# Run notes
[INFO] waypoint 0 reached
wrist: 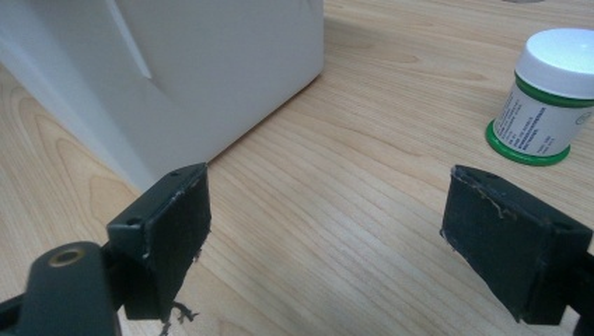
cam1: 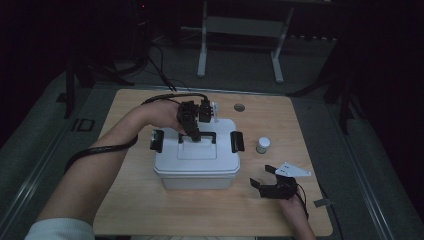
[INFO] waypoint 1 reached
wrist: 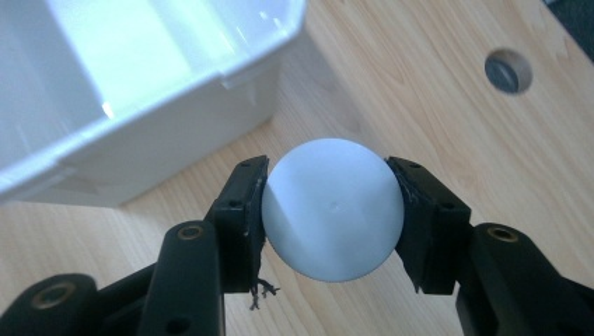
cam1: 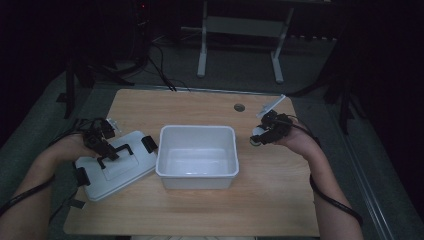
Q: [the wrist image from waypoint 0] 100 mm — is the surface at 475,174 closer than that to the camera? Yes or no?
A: yes
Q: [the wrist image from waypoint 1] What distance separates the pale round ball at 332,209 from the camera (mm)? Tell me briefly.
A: I'd say 83 mm.
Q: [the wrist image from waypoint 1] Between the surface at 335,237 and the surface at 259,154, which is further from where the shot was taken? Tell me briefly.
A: The surface at 259,154 is farther.
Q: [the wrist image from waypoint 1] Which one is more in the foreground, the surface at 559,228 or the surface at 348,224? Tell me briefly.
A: It looks like the surface at 348,224 is nearer.
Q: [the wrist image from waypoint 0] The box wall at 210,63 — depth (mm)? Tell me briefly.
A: Maybe 145 mm.
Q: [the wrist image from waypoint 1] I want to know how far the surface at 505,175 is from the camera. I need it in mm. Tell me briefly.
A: About 273 mm.
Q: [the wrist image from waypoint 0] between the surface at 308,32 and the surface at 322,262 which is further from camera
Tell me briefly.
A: The surface at 308,32 lies farther out.
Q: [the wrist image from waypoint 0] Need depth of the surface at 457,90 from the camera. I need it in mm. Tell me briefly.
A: It's 207 mm away.
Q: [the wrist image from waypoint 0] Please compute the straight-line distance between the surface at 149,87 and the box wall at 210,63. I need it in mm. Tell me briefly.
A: roughly 32 mm
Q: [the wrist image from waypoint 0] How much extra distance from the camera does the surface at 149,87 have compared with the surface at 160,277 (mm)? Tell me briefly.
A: Depth difference is 59 mm.
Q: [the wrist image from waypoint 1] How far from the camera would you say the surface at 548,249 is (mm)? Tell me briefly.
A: Close to 263 mm.
